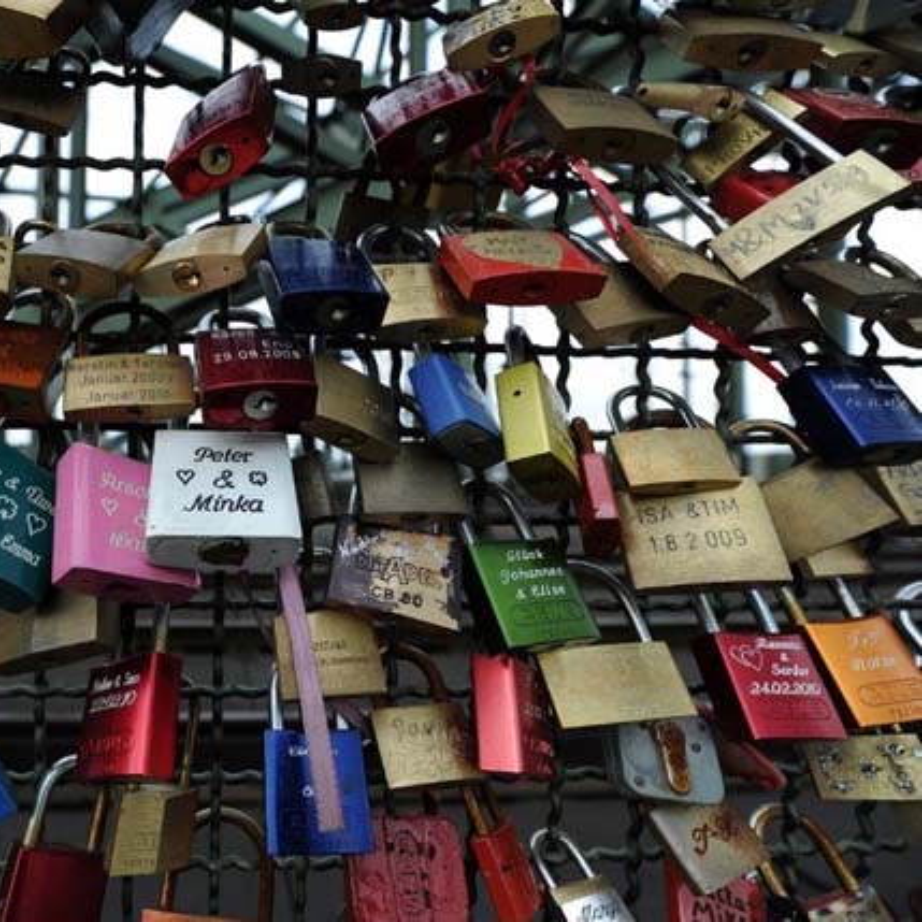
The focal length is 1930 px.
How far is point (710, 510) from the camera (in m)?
0.55
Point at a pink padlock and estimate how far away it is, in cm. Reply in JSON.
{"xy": [108, 531], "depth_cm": 51.0}
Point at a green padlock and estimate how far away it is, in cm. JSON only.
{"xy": [521, 585], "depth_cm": 53.7}
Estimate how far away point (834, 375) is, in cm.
57.6
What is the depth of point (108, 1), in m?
0.56
